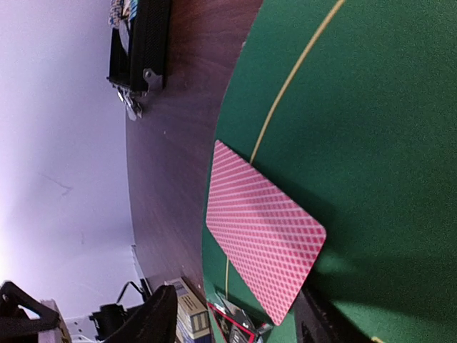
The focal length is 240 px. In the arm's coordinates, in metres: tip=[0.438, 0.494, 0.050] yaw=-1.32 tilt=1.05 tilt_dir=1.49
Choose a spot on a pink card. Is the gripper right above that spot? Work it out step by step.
Pink card: at (272, 241)
Where the gripper would land: (278, 282)
Gap right in the picture: about -0.005 m
Gap up in the picture: about 0.020 m
Picture right, in the arm's axes = (cos(yaw), sin(yaw)) = (cos(-1.32), sin(-1.32)) = (0.248, -0.969)
Picture up, in the arm's axes = (-sin(yaw), cos(yaw)) = (0.969, 0.248)
Move = gap right * picture right + gap up * picture up = -0.005 * (0.248, -0.969) + 0.020 * (0.969, 0.248) = (0.018, 0.010) m
Target = tip + move = (0.438, 0.494) + (0.018, 0.010) = (0.456, 0.504) m
Length of the move = sqrt(0.018^2 + 0.010^2) = 0.021 m
Lined up (within 0.02 m)? 0.021 >= 0.02, so no
